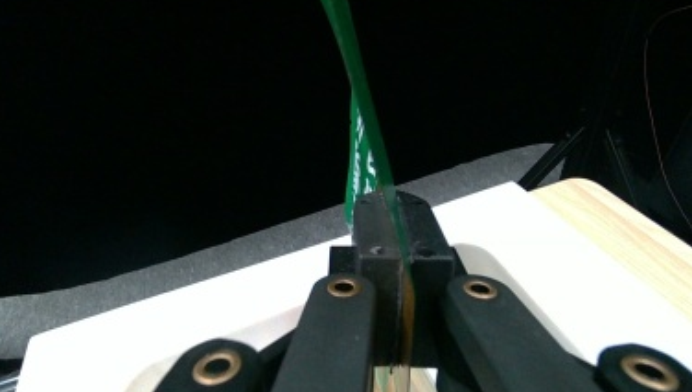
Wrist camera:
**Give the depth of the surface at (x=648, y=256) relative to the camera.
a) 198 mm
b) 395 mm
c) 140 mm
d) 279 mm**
b

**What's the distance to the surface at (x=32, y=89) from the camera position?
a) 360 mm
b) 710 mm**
b

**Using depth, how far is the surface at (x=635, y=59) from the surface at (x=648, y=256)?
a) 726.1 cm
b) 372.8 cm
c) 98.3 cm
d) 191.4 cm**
c

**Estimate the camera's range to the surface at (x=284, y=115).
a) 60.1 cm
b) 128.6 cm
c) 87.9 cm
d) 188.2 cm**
c

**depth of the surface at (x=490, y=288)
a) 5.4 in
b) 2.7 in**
b

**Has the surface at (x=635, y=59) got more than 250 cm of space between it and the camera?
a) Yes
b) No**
b

